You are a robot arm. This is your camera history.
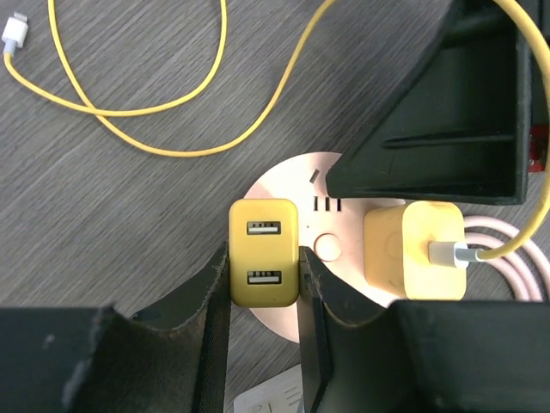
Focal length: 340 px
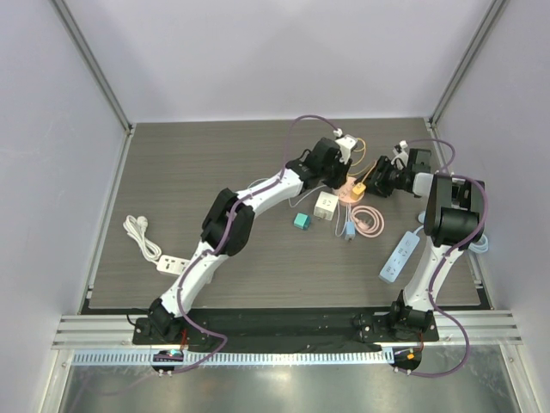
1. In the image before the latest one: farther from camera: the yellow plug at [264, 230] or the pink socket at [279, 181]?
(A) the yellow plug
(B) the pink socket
B
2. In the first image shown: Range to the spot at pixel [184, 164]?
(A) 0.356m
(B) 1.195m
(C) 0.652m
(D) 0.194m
D
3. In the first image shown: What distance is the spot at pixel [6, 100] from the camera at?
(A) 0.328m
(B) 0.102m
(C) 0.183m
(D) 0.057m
C
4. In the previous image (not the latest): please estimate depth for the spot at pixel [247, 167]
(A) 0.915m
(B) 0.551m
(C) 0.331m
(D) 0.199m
D
